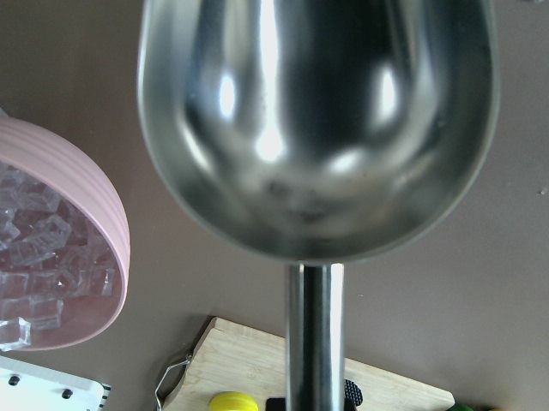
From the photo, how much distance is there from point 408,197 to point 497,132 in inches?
10.55

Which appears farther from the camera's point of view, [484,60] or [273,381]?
[273,381]

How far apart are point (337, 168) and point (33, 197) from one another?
26.8 cm

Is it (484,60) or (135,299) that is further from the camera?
(135,299)

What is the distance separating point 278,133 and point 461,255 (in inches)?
13.28

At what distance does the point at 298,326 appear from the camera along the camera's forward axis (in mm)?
100

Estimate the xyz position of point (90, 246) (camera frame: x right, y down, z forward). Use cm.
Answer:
(-15.5, 3.5, 33.3)

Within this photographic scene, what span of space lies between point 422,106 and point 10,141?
0.227m

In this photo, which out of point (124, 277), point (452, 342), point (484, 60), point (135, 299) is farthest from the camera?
point (452, 342)

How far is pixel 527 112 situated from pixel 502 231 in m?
0.118

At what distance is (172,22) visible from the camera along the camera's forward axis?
0.115 metres

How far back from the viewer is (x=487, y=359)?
0.478 metres

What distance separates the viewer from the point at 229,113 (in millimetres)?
124

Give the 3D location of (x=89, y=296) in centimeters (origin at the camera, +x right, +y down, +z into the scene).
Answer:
(-15.5, 7.8, 33.2)

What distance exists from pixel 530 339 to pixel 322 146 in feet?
1.566

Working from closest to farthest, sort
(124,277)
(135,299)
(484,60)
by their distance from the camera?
1. (484,60)
2. (124,277)
3. (135,299)

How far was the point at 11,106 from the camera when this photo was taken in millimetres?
310

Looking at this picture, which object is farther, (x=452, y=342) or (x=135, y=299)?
(x=452, y=342)

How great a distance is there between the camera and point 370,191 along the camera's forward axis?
116mm

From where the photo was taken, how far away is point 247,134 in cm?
12.4

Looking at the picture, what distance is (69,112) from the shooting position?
0.313 meters

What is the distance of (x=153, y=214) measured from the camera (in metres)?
0.364

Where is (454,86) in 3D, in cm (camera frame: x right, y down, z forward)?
(5.4, -3.5, 11.9)
